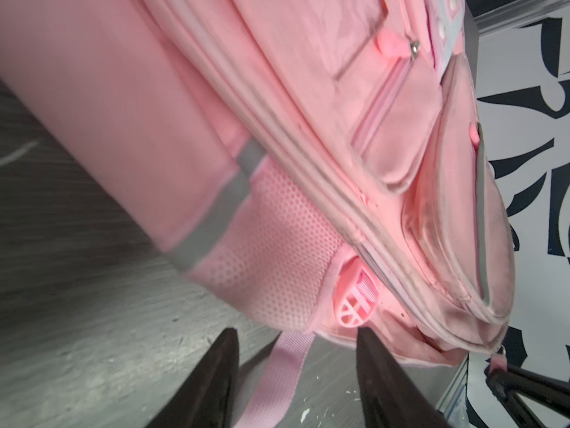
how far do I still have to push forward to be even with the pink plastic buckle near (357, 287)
1.7 inches
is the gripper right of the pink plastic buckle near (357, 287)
no
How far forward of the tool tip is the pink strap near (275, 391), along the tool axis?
1.5 inches
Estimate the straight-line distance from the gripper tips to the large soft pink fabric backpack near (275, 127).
3.1 inches
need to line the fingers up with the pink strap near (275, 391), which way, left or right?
left
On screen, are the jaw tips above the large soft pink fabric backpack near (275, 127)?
no
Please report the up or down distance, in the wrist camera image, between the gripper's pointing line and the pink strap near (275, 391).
down by 3.8 inches
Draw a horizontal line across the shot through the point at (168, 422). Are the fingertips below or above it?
above
